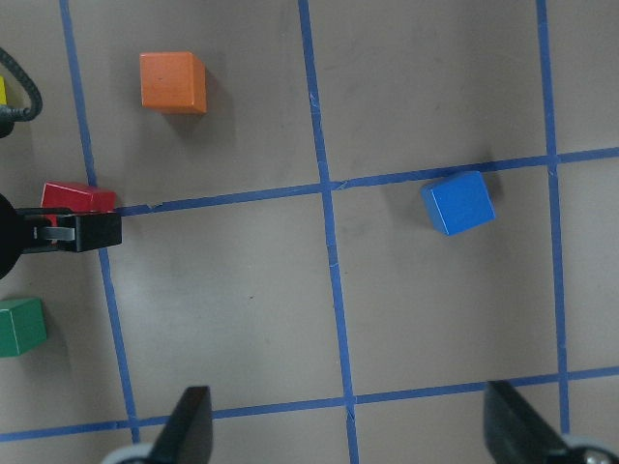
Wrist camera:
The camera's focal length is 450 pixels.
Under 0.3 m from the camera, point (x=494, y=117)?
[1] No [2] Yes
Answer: 1
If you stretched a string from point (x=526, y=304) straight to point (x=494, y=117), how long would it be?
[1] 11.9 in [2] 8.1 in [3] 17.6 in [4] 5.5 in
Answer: 2
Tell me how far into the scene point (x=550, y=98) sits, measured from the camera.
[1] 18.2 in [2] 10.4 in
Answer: 1
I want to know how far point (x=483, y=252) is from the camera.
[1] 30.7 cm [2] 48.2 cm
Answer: 2
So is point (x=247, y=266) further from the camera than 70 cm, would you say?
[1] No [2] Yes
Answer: 1
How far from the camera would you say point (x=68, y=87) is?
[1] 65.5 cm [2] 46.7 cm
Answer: 2
